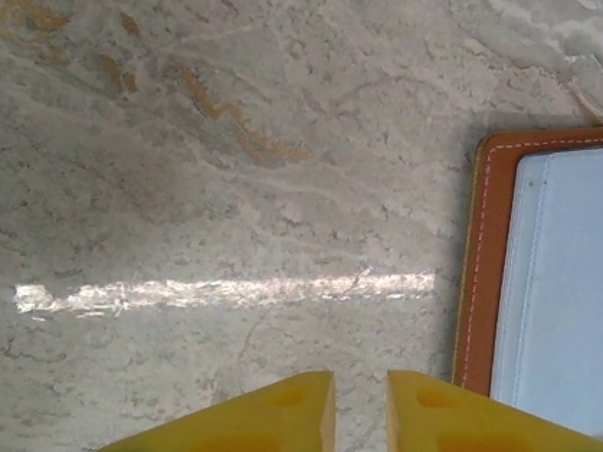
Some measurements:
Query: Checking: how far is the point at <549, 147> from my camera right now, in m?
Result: 0.140 m from the camera.
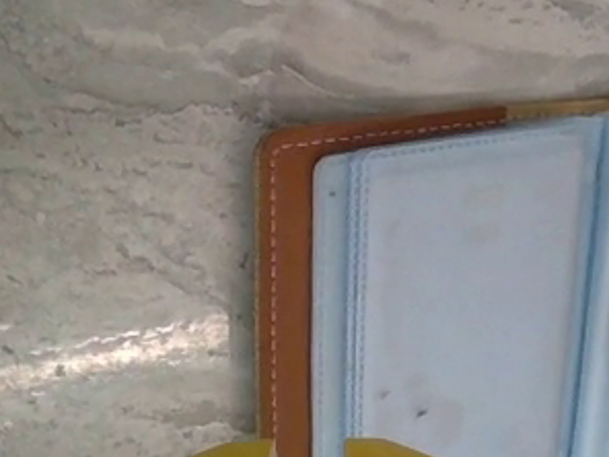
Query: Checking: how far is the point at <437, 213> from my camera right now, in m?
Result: 0.159 m from the camera.
